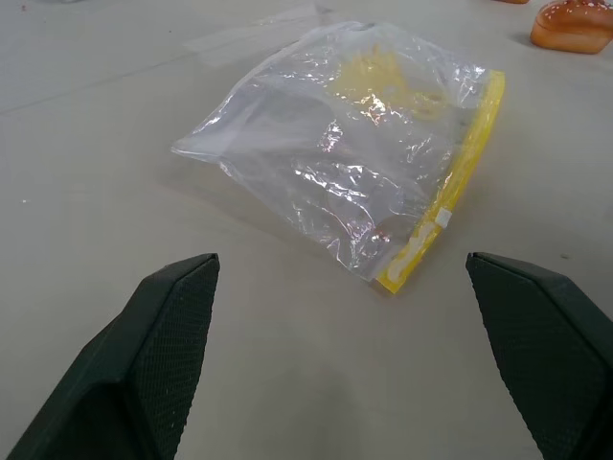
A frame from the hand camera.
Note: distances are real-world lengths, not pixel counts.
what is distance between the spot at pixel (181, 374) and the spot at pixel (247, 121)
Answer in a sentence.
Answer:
Measured in 3D, the distance from the spot at pixel (181, 374) to the spot at pixel (247, 121) is 16.4cm.
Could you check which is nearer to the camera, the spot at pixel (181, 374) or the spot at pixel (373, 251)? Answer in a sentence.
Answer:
For the spot at pixel (181, 374) versus the spot at pixel (373, 251), closer to the camera is the spot at pixel (181, 374).
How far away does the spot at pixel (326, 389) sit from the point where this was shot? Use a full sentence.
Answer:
The distance from the camera to the spot at pixel (326, 389) comes out to 12.9cm.
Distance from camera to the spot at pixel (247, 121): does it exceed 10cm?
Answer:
Yes
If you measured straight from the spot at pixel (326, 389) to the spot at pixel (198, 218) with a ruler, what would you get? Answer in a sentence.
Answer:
The spot at pixel (326, 389) and the spot at pixel (198, 218) are 9.9cm apart.
